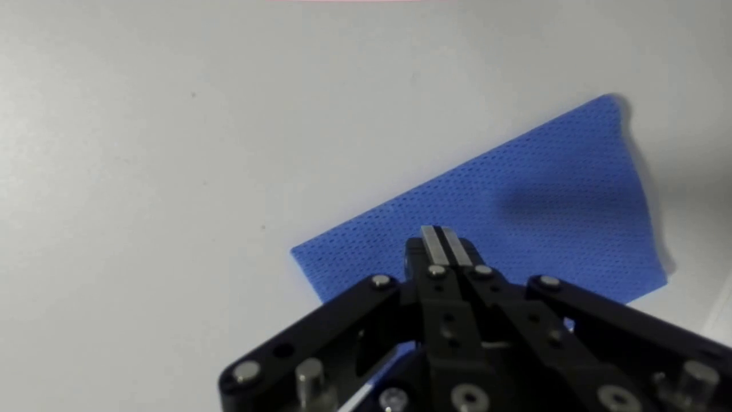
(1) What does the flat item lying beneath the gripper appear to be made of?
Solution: Perforated or textured fabric
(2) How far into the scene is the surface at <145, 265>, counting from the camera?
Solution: 223 mm
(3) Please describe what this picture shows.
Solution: The picture shows a black robotic gripper with its fingers together above a blue textured cloth that lies on a plain, light-coloured surface.
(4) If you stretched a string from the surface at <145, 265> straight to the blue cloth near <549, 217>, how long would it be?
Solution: 224 mm
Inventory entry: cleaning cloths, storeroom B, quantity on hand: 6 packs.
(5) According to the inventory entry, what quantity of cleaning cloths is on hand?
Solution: The quantity on hand is 6 packs.
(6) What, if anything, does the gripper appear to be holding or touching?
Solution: Nothing is clearly held; its closed fingertips are over the blue cloth.
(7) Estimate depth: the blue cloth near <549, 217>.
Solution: 240 mm
